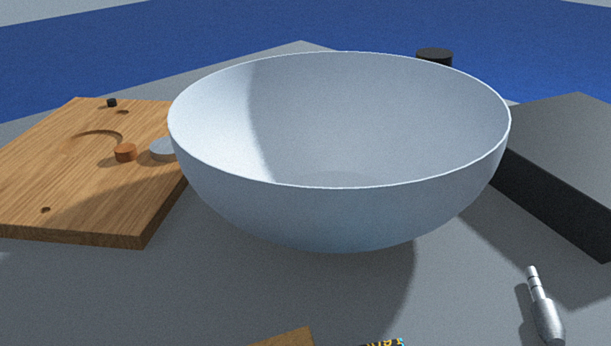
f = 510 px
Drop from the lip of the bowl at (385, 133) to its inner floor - 3 inches
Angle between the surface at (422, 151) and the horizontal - 39 degrees
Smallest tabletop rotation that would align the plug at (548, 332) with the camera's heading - 9 degrees
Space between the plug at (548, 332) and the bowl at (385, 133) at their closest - 2 inches
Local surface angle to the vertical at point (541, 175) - 0 degrees
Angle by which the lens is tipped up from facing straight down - 60 degrees
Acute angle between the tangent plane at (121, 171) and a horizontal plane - 0 degrees
